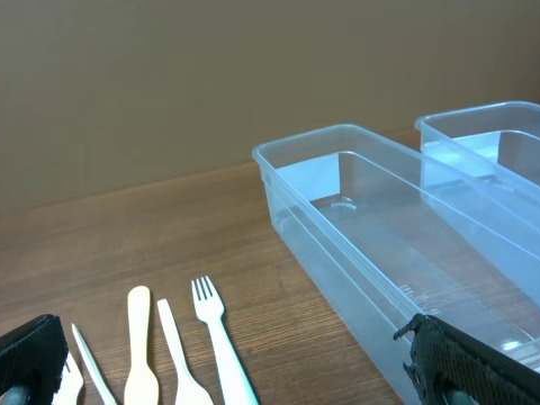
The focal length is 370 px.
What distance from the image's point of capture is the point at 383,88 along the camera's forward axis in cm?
63.2

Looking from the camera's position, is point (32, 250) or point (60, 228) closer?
point (32, 250)

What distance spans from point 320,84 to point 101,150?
14.40 inches

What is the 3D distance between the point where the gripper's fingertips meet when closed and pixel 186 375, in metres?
0.222

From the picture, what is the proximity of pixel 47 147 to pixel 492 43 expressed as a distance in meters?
0.746

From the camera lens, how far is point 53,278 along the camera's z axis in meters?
0.413

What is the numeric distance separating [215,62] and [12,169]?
1.177ft

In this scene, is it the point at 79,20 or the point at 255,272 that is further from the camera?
the point at 79,20

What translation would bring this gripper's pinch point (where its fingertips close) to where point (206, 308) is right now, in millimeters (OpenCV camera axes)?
(-52, 67, 249)

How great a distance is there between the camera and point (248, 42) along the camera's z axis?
0.538m

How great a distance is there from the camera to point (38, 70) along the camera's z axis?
0.483 metres

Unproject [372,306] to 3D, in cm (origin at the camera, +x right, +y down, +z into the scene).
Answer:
(6.7, 6.8, 24.4)

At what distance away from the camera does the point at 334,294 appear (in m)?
0.320

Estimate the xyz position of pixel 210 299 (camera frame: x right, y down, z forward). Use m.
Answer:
(-0.058, 0.095, 0.355)

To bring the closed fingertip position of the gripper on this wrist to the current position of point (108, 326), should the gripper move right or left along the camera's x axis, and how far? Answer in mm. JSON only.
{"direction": "left", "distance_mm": 146}

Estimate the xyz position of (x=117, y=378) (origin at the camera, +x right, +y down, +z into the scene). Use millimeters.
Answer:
(-124, 144, 287)

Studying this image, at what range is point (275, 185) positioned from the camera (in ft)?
1.221

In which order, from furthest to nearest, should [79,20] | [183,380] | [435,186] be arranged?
[79,20] → [435,186] → [183,380]

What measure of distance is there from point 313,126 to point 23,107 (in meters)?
0.452

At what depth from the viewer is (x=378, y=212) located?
17.48 inches

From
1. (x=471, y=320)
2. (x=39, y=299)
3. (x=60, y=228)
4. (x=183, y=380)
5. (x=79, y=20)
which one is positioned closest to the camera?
(x=183, y=380)

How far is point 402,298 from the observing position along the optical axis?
20.6 cm

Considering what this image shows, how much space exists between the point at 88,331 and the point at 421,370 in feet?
1.086

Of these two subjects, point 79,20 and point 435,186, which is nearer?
point 435,186

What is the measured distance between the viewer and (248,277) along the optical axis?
0.379 meters

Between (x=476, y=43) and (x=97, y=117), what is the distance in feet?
2.059

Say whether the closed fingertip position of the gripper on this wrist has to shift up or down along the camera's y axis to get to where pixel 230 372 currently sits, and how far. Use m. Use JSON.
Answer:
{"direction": "down", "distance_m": 0.099}
